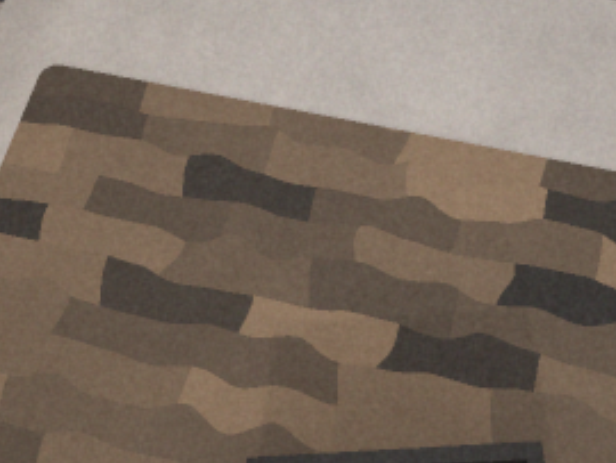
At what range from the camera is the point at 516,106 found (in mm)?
435

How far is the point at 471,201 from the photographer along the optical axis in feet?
1.345

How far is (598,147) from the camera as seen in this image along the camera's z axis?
0.423 metres

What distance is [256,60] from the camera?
45.2 centimetres

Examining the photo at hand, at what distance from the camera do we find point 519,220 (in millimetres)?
405

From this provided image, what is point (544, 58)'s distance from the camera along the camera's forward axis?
1.467 ft
